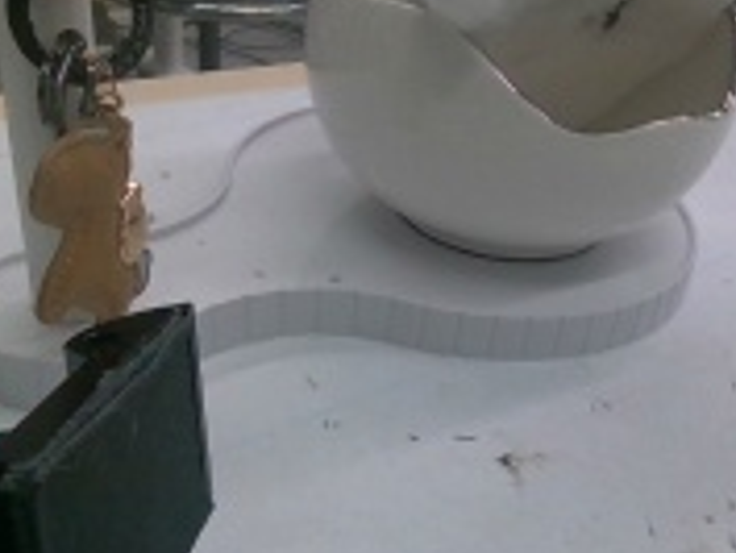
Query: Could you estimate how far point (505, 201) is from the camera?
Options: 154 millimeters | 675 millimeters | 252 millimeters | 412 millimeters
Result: 252 millimeters
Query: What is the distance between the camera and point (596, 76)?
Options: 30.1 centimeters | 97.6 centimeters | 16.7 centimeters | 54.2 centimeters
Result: 30.1 centimeters
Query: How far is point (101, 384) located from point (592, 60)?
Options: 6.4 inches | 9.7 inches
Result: 9.7 inches
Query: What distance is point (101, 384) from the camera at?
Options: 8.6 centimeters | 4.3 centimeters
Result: 8.6 centimeters
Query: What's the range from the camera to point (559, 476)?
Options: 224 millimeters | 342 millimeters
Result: 224 millimeters
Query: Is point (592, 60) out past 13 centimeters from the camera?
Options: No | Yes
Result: Yes
